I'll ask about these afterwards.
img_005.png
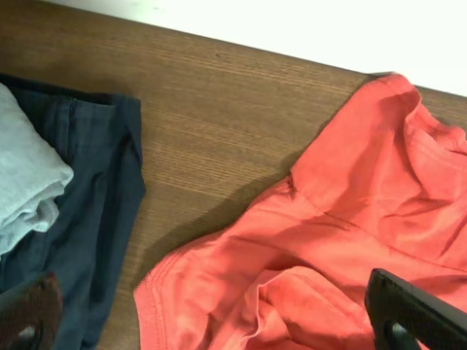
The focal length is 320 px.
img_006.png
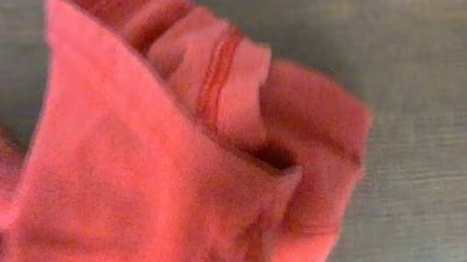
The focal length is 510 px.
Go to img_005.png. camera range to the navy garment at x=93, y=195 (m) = 0.247
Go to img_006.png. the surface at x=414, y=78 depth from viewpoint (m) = 0.172
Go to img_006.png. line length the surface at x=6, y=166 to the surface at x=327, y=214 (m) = 0.103
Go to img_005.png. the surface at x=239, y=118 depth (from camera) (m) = 0.298
